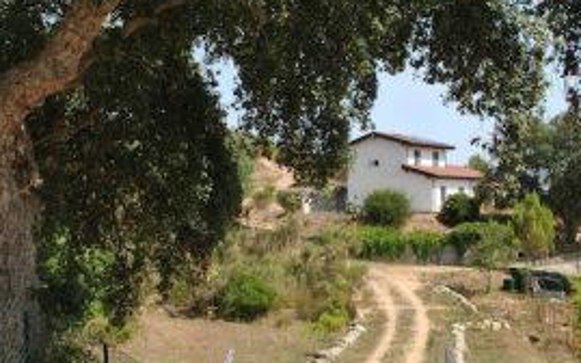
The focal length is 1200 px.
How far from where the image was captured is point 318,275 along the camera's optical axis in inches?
1992

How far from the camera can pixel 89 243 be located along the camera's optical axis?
1677cm

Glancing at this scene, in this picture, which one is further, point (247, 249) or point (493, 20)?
point (247, 249)

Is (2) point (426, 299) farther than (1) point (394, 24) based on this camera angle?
Yes

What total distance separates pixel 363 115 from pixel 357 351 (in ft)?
79.5

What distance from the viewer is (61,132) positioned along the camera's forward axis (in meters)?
14.9

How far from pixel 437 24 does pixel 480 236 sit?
62.3m

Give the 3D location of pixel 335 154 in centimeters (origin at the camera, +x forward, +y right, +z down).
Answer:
(1704, 64, -38)

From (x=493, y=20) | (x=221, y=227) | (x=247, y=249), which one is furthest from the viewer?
(x=247, y=249)

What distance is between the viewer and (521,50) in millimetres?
12701

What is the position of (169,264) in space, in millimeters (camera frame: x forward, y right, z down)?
(17550, -1776, 1222)

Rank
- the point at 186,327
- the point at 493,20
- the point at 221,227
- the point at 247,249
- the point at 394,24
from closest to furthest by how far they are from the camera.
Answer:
1. the point at 493,20
2. the point at 394,24
3. the point at 221,227
4. the point at 186,327
5. the point at 247,249

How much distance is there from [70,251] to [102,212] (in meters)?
0.71

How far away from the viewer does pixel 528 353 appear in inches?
1591

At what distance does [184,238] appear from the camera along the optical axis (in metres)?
17.1

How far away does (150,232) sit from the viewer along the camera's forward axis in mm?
16800

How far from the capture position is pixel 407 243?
77.5 meters

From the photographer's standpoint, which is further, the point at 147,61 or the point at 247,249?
the point at 247,249

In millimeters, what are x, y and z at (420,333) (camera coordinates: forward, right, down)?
(44210, 4783, 5627)

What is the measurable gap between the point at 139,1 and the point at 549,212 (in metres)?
62.2

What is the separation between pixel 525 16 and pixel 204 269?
288 inches

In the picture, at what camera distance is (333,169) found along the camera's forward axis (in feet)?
56.4

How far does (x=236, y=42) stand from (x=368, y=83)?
2.10 meters
